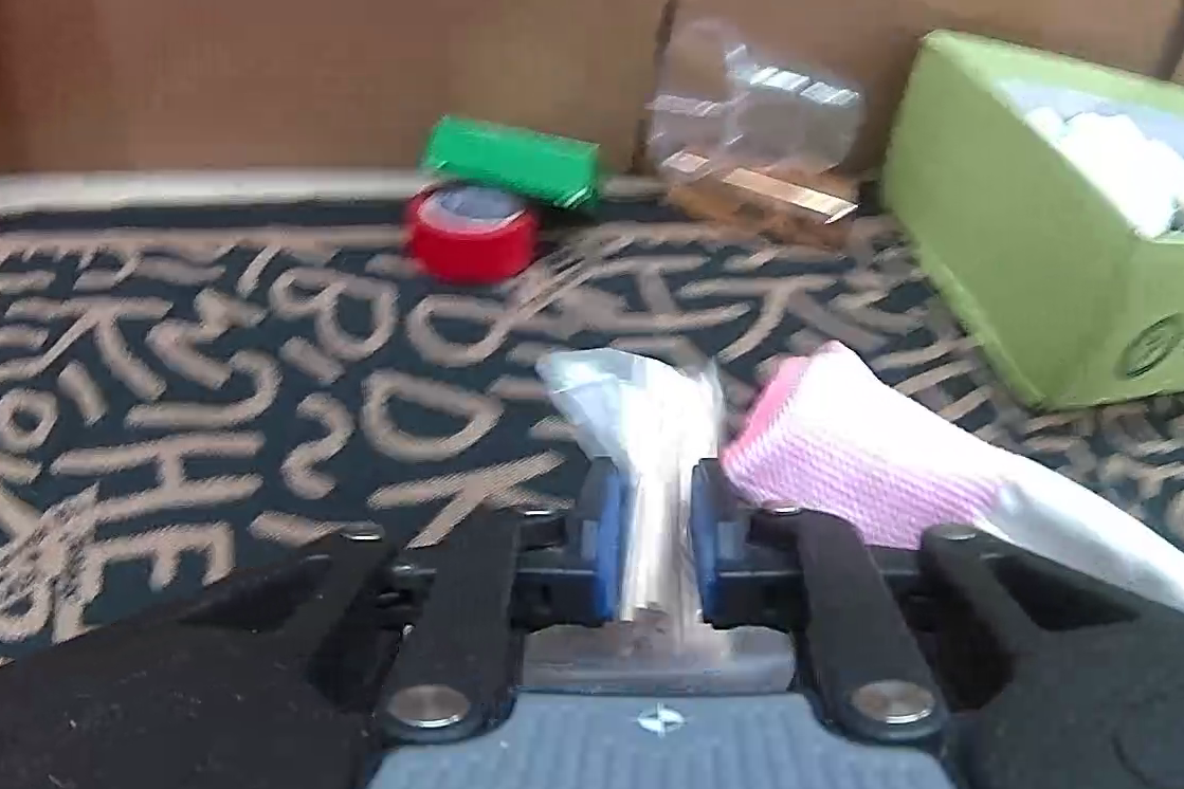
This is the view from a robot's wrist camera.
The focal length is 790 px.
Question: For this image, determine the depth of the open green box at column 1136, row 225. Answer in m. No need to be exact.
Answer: 0.23 m

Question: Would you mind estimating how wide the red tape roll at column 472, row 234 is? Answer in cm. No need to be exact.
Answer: 5 cm

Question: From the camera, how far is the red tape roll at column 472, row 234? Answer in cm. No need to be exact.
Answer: 27 cm

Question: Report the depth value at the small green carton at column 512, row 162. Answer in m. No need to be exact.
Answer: 0.28 m

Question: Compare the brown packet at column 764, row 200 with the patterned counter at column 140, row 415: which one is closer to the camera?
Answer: the patterned counter

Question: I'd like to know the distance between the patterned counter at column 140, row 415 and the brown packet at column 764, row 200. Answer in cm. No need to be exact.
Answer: 26 cm

